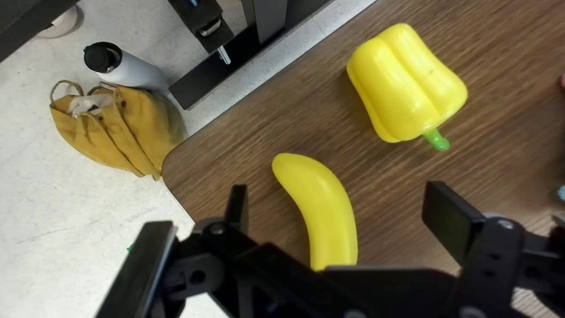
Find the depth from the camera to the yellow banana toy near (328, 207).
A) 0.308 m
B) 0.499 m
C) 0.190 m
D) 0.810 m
C) 0.190 m
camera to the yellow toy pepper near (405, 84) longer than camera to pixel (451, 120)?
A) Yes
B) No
B) No
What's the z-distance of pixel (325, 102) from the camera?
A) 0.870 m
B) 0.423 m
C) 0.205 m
C) 0.205 m
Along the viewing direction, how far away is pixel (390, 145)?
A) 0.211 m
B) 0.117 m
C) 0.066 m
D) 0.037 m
A) 0.211 m
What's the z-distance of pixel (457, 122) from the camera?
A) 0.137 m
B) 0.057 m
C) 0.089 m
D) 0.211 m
D) 0.211 m
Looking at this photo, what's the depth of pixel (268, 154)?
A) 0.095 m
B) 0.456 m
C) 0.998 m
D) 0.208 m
D) 0.208 m
